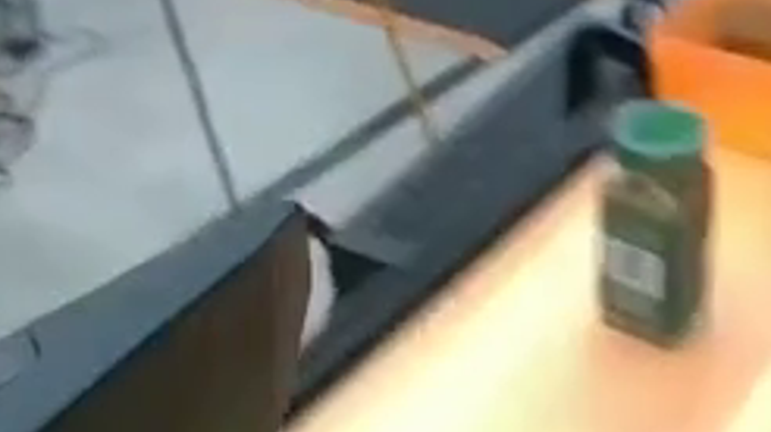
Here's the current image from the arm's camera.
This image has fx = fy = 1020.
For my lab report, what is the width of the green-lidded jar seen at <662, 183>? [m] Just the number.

0.048

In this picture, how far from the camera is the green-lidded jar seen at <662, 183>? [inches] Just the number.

17.4

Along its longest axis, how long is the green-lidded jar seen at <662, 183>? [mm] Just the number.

112

